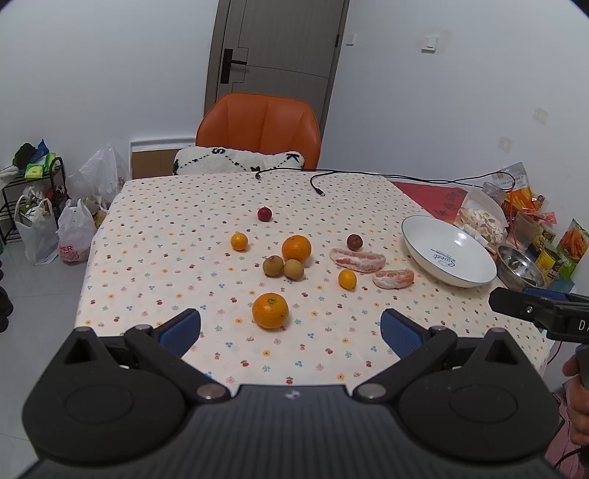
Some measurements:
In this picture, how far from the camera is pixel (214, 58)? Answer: 53 inches
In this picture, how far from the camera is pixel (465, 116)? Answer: 35 inches
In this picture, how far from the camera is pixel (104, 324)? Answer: 10 inches
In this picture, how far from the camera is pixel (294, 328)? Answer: 12 inches
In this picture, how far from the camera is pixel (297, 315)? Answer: 12 inches
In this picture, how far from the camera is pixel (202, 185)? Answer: 22 inches
